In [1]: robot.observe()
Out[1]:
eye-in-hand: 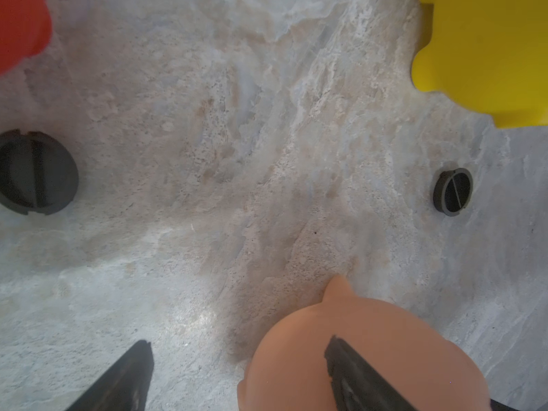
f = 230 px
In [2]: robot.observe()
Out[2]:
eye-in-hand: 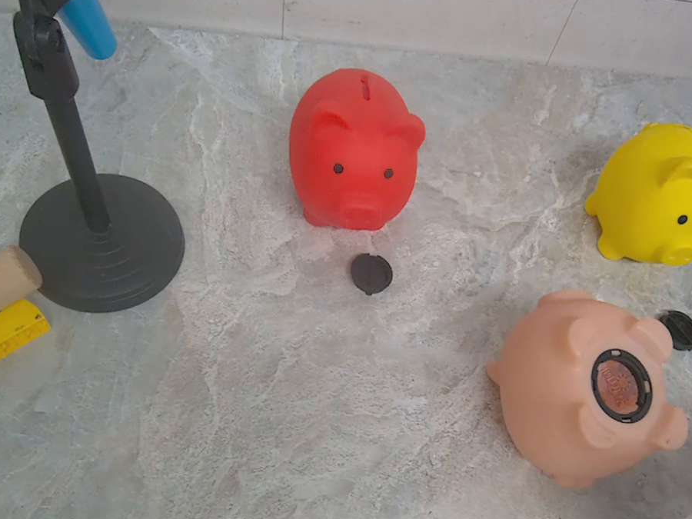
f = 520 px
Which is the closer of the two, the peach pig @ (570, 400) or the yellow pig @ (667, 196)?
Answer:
peach pig
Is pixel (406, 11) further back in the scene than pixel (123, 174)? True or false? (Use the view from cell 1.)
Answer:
True.
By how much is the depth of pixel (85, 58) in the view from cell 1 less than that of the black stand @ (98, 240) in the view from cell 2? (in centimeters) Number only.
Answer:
28.6
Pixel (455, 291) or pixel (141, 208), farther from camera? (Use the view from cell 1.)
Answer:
pixel (455, 291)
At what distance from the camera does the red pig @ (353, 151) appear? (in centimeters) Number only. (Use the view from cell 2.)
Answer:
37.9
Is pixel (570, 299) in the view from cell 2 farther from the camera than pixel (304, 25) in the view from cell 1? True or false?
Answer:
True.
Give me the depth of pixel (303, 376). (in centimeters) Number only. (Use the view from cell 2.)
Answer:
36.4
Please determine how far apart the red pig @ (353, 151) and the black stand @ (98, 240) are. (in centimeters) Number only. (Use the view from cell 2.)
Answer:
19.0
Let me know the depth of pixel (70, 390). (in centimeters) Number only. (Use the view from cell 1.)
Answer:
10.7
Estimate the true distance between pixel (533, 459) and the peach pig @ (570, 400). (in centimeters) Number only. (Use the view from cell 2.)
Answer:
5.3
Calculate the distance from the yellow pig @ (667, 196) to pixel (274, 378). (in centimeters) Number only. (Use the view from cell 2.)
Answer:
34.5
